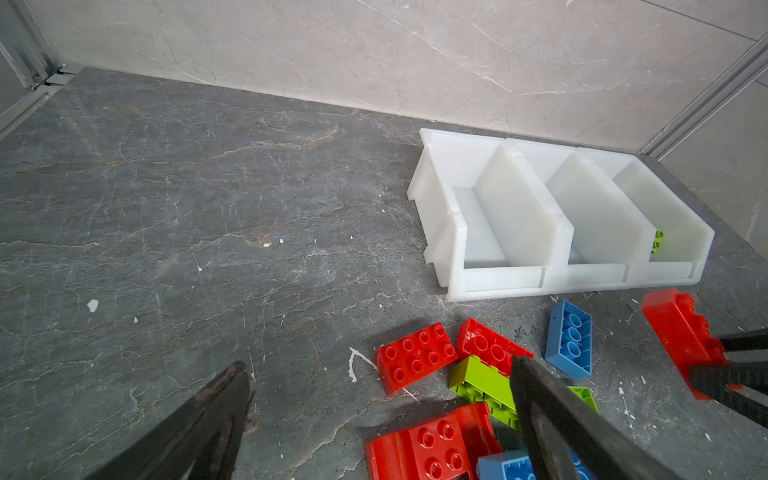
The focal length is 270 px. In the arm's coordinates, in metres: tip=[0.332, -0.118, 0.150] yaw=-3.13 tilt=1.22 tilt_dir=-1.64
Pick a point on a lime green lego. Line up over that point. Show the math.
Lime green lego: pixel (478, 384)
Where the gripper would land: (341, 439)
Gap right in the image ≈ 0.098 m
Gap up in the image ≈ 0.030 m
Image right, in the arm's axes = (cos(yaw), sin(yaw)) = (cos(-3.13), sin(-3.13)) = (-1.000, -0.012)
Image up, in the arm's axes = (-sin(yaw), cos(yaw)) = (0.012, -1.000)
Move = gap right × image right + gap up × image up = 0.098 × (-1.000, -0.012) + 0.030 × (0.012, -1.000) = (-0.098, -0.031) m
New position = tip + move = (0.332, -0.118) + (-0.098, -0.031) = (0.234, -0.149) m
Distance to move = √((-0.098)² + (-0.031)²) = 0.103 m
Lined up to begin with (within 0.02 m)? 0.103 ≥ 0.02, so no
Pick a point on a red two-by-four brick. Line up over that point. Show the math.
Red two-by-four brick: pixel (422, 352)
Where the gripper would land: (341, 439)
Gap right in the image ≈ 0.060 m
Gap up in the image ≈ 0.053 m
Image right, in the arm's axes = (cos(yaw), sin(yaw)) = (cos(-3.13), sin(-3.13)) = (-1.000, -0.012)
Image up, in the arm's axes = (-sin(yaw), cos(yaw)) = (0.012, -1.000)
Move = gap right × image right + gap up × image up = 0.060 × (-1.000, -0.012) + 0.053 × (0.012, -1.000) = (-0.059, -0.054) m
New position = tip + move = (0.332, -0.118) + (-0.059, -0.054) = (0.273, -0.172) m
Distance to move = √((-0.059)² + (-0.054)²) = 0.080 m
Lined up to begin with (within 0.02 m)? 0.080 ≥ 0.02, so no
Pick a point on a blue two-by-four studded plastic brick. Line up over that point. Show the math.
Blue two-by-four studded plastic brick: pixel (569, 337)
Where the gripper would land: (341, 439)
Gap right in the image ≈ 0.213 m
Gap up in the image ≈ 0.076 m
Image right, in the arm's axes = (cos(yaw), sin(yaw)) = (cos(-3.13), sin(-3.13)) = (-1.000, -0.012)
Image up, in the arm's axes = (-sin(yaw), cos(yaw)) = (0.012, -1.000)
Move = gap right × image right + gap up × image up = 0.213 × (-1.000, -0.012) + 0.076 × (0.012, -1.000) = (-0.212, -0.079) m
New position = tip + move = (0.332, -0.118) + (-0.212, -0.079) = (0.120, -0.197) m
Distance to move = √((-0.212)² + (-0.079)²) = 0.226 m
Lined up to begin with (within 0.02 m)? 0.226 ≥ 0.02, so no
